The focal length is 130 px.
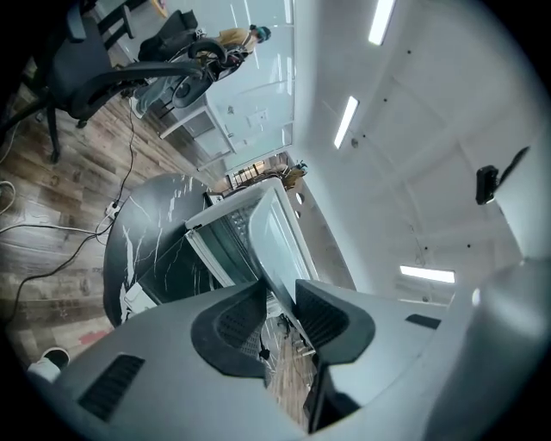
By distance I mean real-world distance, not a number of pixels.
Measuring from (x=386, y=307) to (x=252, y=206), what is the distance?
27.6 cm

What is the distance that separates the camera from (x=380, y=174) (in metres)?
2.538

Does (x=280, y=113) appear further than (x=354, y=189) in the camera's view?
No

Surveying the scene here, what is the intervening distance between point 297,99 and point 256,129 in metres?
1.185

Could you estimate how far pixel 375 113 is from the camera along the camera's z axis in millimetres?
1844

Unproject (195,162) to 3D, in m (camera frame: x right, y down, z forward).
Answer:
(-1.484, -1.022, 2.019)

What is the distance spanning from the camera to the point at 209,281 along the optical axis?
294 millimetres

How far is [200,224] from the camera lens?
0.910 ft

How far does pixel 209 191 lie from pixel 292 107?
3.198m

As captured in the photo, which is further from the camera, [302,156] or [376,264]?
[302,156]

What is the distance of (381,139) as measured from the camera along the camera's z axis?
6.879 ft

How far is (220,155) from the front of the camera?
205.0 centimetres

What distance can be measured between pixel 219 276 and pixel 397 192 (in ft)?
11.630

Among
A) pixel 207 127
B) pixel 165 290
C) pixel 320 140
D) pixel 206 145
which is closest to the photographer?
pixel 165 290

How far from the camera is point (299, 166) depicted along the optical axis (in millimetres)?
1620

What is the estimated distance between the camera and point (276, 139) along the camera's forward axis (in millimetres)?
3309

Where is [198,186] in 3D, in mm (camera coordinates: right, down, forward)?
(-306, -125, 449)
